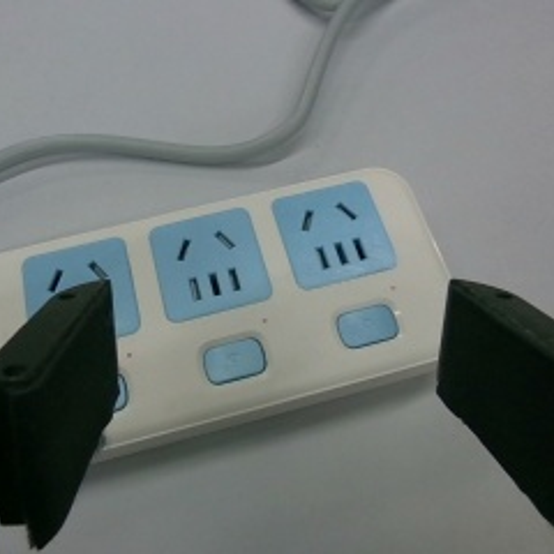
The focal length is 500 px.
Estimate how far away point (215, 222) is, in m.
0.168
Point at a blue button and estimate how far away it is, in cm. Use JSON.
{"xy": [234, 361], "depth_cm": 15.0}
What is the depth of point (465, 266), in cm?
19.5
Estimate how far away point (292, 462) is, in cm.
16.8
